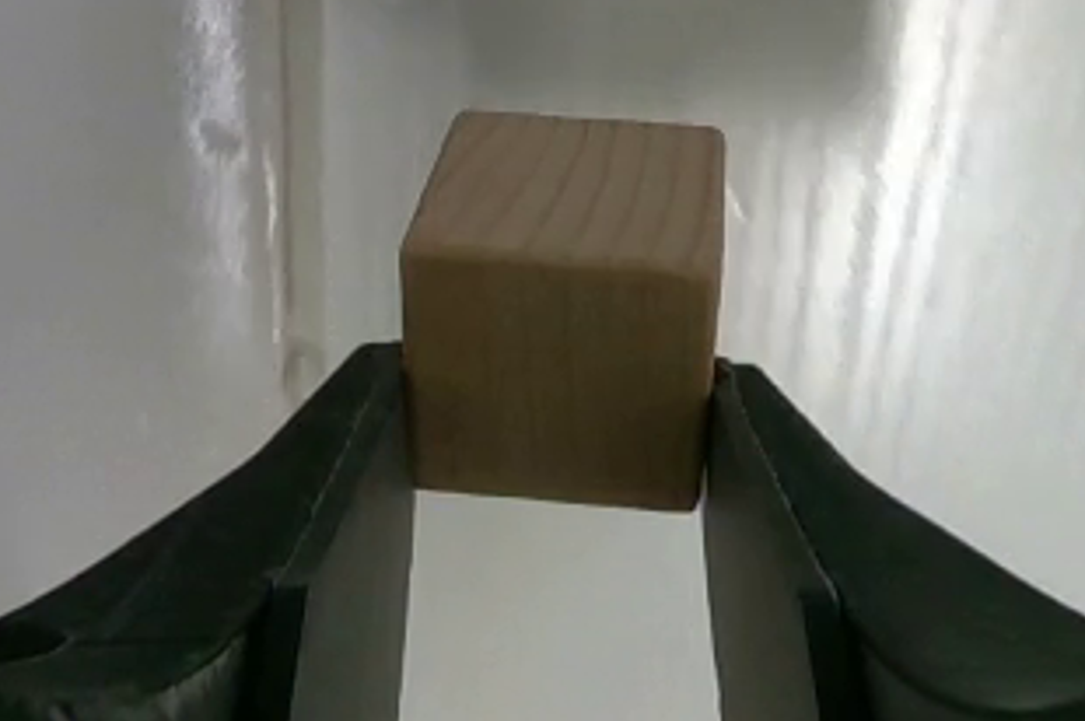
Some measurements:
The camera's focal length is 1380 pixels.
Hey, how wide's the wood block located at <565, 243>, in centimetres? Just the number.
2.9
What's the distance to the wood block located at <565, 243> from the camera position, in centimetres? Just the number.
12.8
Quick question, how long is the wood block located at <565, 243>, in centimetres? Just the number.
4.2
